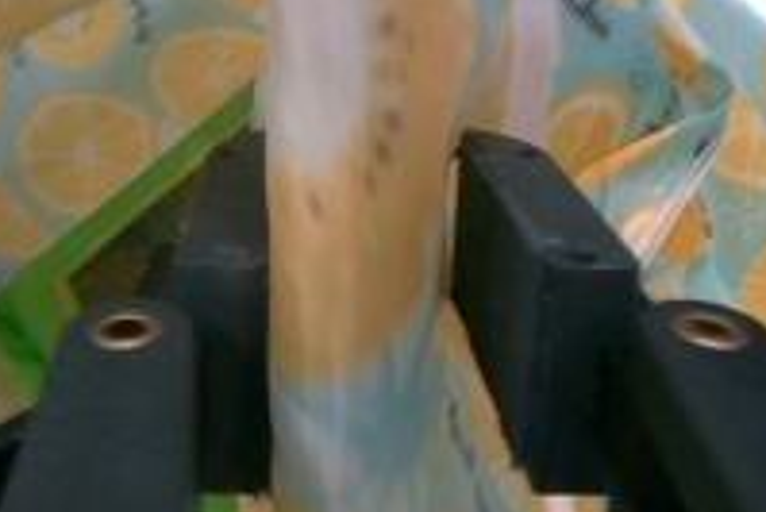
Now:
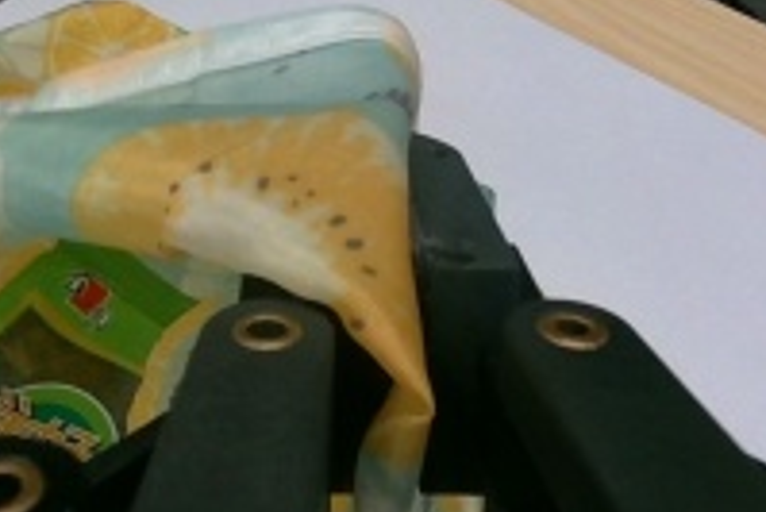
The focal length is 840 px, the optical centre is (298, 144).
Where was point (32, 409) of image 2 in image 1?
hidden
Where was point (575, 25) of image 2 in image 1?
out of view
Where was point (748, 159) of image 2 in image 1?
out of view
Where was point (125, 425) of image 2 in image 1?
hidden
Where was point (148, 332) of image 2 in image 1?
hidden
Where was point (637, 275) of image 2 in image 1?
out of view
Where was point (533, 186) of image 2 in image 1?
out of view
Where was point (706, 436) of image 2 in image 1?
on the gripper
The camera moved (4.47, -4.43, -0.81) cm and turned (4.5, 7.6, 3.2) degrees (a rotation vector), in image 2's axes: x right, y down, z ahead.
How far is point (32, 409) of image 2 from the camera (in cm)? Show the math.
Same point in image 1: hidden, so can't triangulate
Depth ≈ 25.5 cm
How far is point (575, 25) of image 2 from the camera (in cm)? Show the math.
Same point in image 1: out of view, so can't triangulate
Depth ≈ 41.8 cm
